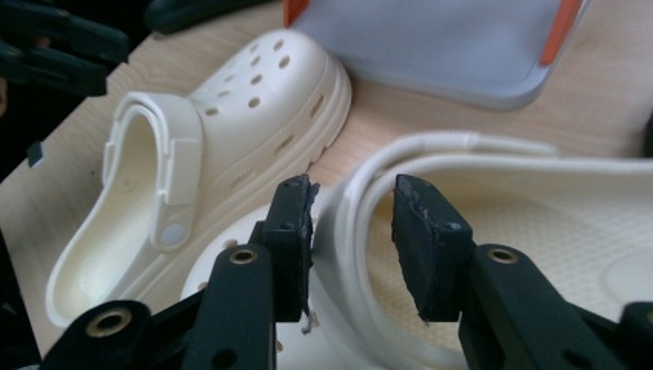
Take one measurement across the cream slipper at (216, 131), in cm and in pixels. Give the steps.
Actual size ~ 24.3 cm
Opposite edges: (46, 302), (309, 39)
Size in the image = sqrt((309 - 46)**2 + (302 - 39)**2) = 372 px
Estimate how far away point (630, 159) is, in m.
0.176
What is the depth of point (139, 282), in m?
0.201
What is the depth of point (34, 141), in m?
0.462
